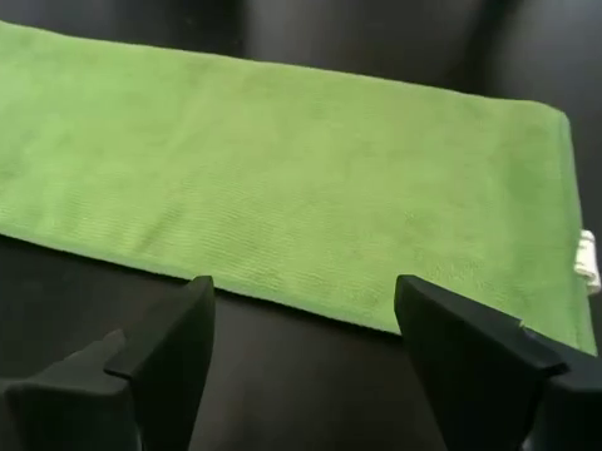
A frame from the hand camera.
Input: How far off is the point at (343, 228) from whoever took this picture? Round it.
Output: 21 cm.
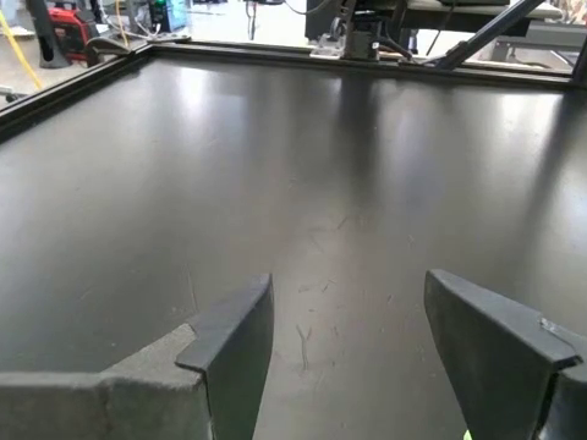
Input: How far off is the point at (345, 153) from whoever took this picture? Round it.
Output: 42 cm.
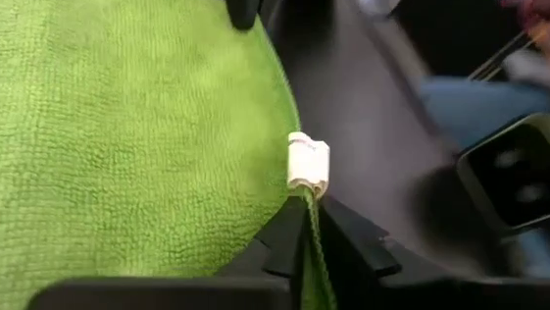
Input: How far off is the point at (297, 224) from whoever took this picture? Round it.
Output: 8 cm.
